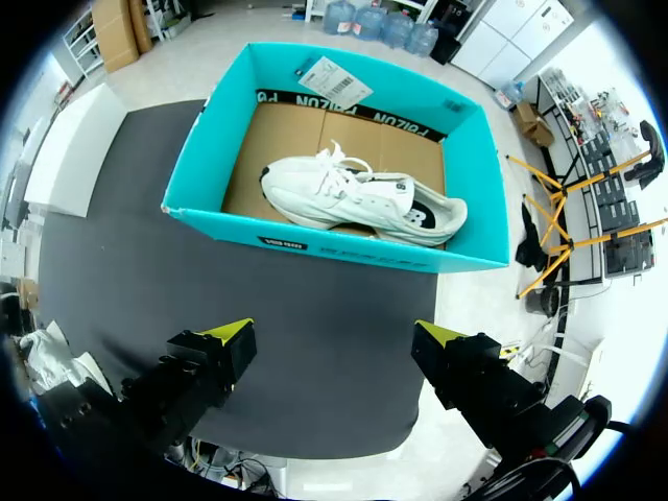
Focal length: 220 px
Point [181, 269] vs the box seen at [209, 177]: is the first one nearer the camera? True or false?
false
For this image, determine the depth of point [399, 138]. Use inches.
around 15.4 in
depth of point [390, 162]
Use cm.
around 37.7 cm
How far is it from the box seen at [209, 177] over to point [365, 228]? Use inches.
around 9.6 in
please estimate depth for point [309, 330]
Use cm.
around 31.9 cm
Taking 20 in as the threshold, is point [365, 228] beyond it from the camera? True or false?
false
